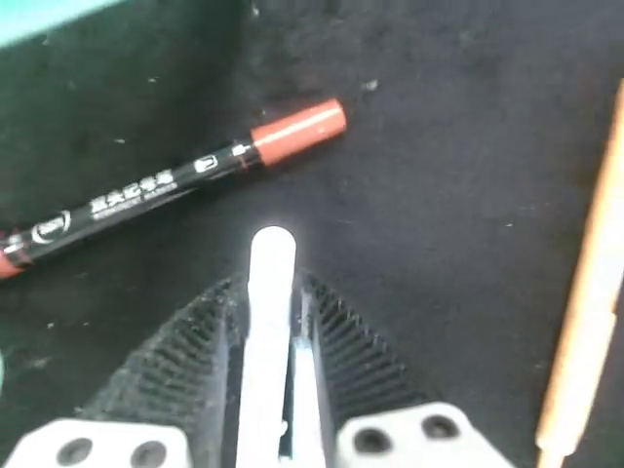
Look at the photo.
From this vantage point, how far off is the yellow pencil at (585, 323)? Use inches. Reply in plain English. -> The distance between the lens and the yellow pencil at (585, 323) is 5.6 inches.
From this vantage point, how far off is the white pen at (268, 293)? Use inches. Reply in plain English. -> The distance between the lens and the white pen at (268, 293) is 4.9 inches.
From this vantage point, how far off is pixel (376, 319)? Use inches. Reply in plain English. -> The distance between the lens and pixel (376, 319) is 5.7 inches.
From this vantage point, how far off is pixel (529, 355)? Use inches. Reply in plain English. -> The distance between the lens and pixel (529, 355) is 5.9 inches.
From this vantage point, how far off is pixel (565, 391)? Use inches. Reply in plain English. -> The distance between the lens and pixel (565, 391) is 5.7 inches.
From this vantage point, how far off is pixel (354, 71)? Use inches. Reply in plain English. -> The distance between the lens and pixel (354, 71) is 5.2 inches.
